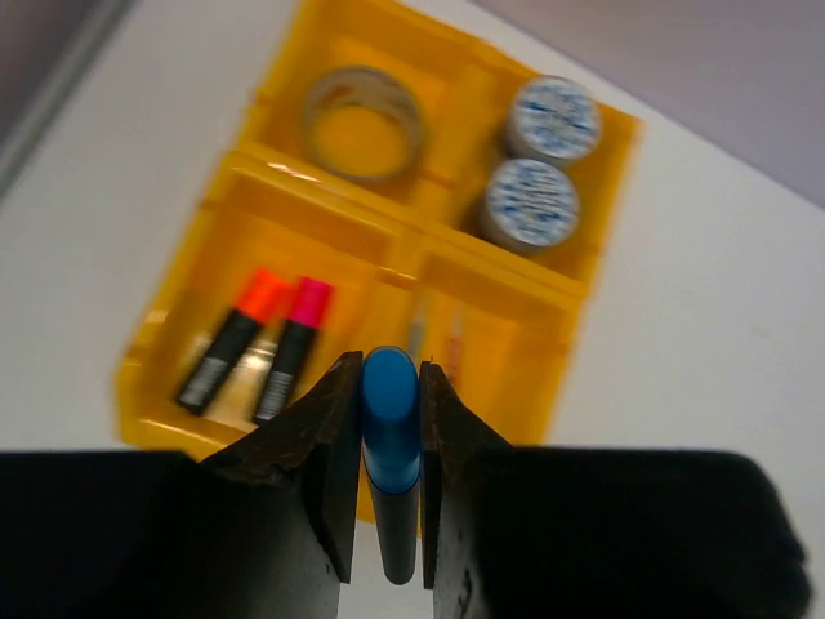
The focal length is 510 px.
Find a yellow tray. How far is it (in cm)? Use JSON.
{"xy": [391, 241], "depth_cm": 30.3}
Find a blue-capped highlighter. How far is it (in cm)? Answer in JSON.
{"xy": [391, 422], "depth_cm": 11.5}
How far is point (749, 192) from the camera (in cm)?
46.6
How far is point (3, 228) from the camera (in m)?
0.326
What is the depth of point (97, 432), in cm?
32.3
